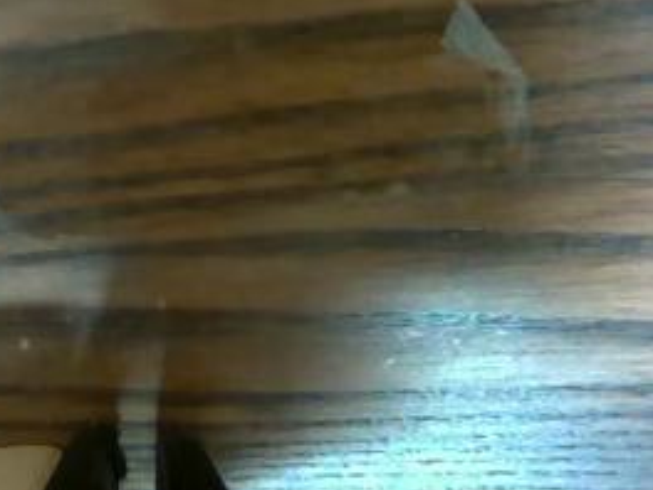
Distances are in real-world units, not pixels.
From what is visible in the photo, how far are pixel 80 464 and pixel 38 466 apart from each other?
1.8 cm

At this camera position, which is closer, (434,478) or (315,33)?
(315,33)

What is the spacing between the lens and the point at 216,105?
76 millimetres

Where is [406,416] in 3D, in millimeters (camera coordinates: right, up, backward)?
(8, -19, -94)

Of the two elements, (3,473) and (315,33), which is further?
(3,473)

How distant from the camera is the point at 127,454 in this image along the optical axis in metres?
0.098

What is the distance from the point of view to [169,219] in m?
0.082

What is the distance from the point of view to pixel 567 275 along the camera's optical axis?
0.085 metres

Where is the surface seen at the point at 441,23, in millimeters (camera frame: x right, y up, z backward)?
(10, 20, -73)

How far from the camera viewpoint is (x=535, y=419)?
3.71 inches

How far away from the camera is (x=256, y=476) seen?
10.0cm

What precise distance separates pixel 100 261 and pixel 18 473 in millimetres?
31

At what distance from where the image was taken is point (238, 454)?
0.321ft

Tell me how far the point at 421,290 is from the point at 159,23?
0.124 ft

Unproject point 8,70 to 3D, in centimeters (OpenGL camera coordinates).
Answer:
(-3.1, 1.7, -7.4)

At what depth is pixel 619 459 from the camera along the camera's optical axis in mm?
97

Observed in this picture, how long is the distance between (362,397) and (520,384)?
0.054 feet

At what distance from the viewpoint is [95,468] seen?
0.267ft

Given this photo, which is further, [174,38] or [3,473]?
[3,473]

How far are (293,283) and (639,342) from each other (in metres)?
0.035

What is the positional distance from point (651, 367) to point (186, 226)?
4.9 cm
